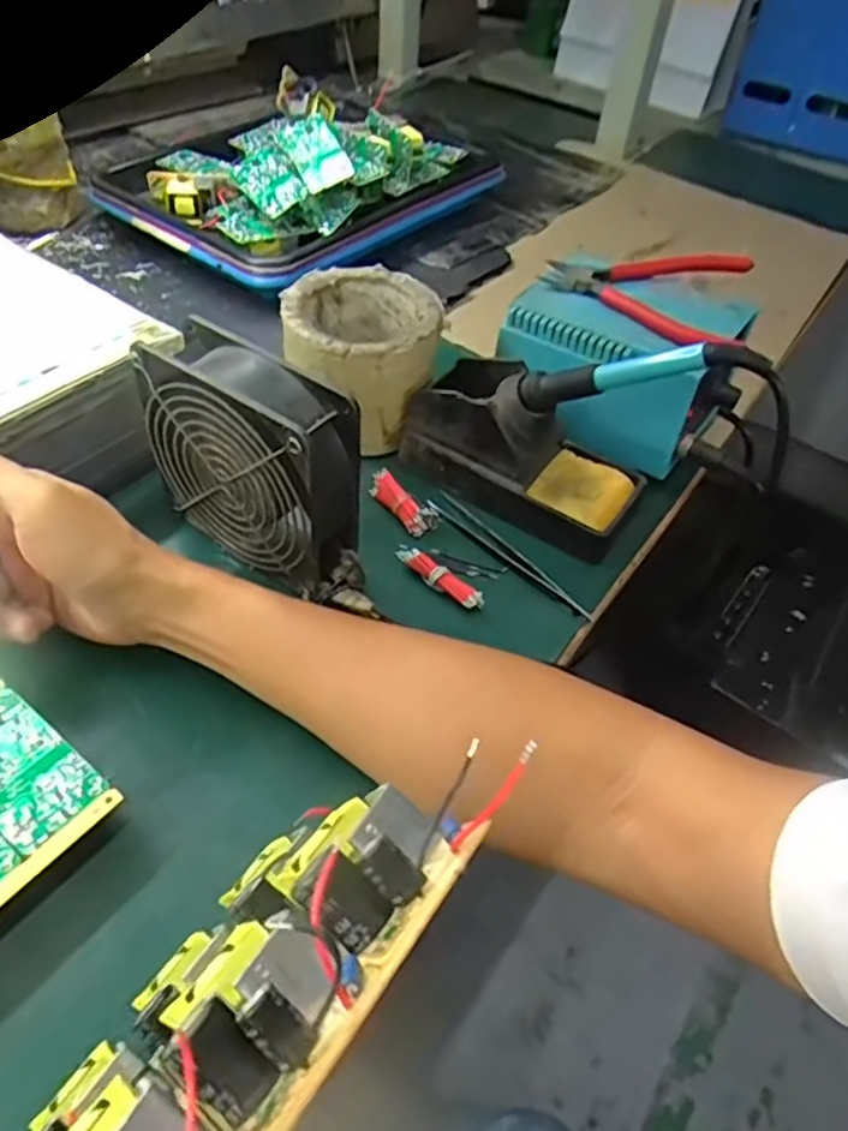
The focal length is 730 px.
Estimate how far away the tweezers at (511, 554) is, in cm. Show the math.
Edge pixels: (430, 499), (590, 618)
Real span across the view ≈ 12.0 cm
Span in the image = sqrt((590 - 430)^2 + (618 - 499)^2) = 199 px
Distance = focal length * real span / span in the image = 730 * 12.0 / 199 = 44.0 cm
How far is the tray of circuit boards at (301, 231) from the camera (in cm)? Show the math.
Edge pixels: (92, 200), (502, 169)
Real span across the view ≈ 38.6 cm
Span in the image = sqrt((502 - 92)^2 + (200 - 169)^2) = 411 px
Distance = focal length * real span / span in the image = 730 * 38.6 / 411 = 68.6 cm
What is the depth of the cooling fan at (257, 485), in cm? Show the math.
Edge pixels: (136, 344), (381, 617)
Real span across the view ≈ 19.6 cm
Span in the image = sqrt((381 - 136)^2 + (617 - 344)^2) = 367 px
Distance = focal length * real span / span in the image = 730 * 19.6 / 367 = 39.0 cm
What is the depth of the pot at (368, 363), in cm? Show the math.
Edge pixels: (365, 266), (365, 457)
Real span across the view ≈ 12.8 cm
Span in the image = 457 - 266 = 191 px
Distance = focal length * real span / span in the image = 730 * 12.8 / 191 = 48.9 cm
